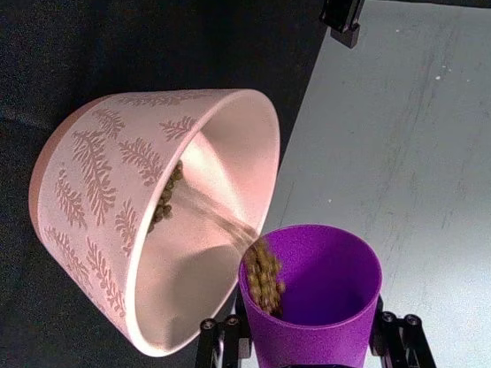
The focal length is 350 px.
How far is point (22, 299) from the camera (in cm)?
17.1
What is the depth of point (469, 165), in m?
0.704
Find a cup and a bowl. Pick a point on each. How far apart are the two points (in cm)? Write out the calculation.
Cup: pixel (311, 293), depth: about 16.3 cm
Bowl: pixel (107, 175), depth: about 12.9 cm
Gap in the image plane: about 9.7 cm
Depth gap = 16.3 - 12.9 = 3.4 cm
Distance = sqrt(gap in the image plane^2 + depth gap^2) = sqrt(9.7^2 + 3.4^2) = 10.3 cm
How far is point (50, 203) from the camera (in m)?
0.144
